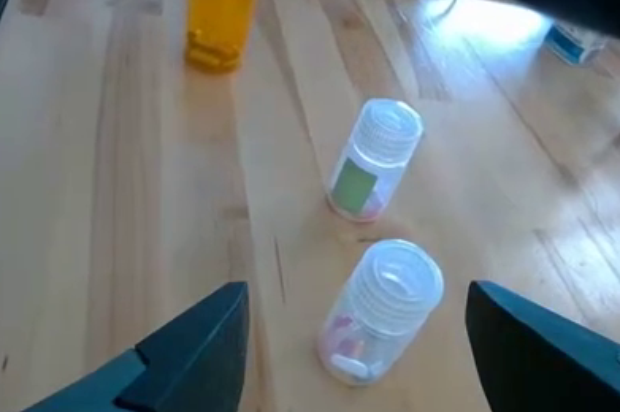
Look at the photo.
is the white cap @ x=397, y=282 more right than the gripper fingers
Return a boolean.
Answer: True
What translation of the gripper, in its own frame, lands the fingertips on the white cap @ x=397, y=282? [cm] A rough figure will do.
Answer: 1 centimeter right, 3 centimeters down, 7 centimeters forward
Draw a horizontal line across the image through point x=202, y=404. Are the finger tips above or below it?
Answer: Above
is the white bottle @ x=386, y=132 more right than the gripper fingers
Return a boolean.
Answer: True
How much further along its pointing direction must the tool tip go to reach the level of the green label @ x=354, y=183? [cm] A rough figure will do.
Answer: About 17 centimeters
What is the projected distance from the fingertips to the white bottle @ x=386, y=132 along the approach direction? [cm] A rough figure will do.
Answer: About 16 centimeters
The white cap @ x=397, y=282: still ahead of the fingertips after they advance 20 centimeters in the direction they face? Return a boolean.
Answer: False
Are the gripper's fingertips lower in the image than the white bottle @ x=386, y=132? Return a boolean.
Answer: True
